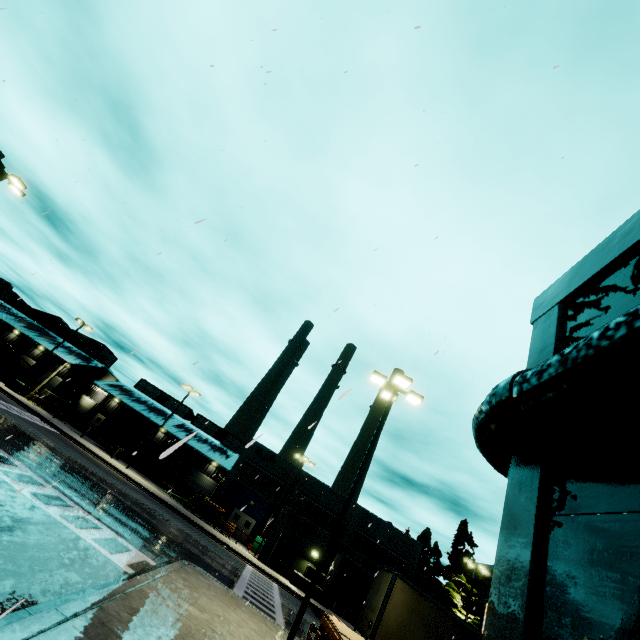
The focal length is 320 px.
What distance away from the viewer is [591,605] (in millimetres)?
3959

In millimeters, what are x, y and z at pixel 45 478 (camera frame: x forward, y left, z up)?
(13133, 11265, -6505)

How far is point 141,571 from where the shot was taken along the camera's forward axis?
993 centimetres

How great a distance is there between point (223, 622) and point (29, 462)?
11016 mm

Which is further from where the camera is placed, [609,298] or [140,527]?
[140,527]

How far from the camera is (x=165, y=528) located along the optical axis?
1877 cm

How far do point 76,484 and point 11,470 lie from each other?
4.73 metres

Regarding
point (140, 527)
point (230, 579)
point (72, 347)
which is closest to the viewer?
point (140, 527)

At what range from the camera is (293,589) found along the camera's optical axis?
26156 millimetres

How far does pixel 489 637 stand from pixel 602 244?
8017mm

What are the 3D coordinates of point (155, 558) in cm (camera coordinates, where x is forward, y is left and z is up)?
(1231, 633, -918)

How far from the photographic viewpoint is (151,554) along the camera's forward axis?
12.5 metres

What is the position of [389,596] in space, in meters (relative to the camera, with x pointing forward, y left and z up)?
(14.30, -3.11, -12.36)

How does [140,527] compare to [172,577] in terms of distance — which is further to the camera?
[140,527]

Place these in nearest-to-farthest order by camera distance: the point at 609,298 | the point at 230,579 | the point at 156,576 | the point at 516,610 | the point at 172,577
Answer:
the point at 516,610
the point at 609,298
the point at 156,576
the point at 172,577
the point at 230,579

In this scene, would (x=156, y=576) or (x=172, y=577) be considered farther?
(x=172, y=577)

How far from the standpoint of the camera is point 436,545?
63.3 meters

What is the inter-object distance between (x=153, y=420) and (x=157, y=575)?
39.3 m

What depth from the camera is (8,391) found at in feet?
104

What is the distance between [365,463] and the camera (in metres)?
12.5

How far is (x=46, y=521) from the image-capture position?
9.23 metres

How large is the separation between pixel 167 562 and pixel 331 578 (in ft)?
55.3

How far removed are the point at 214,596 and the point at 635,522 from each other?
12872 millimetres
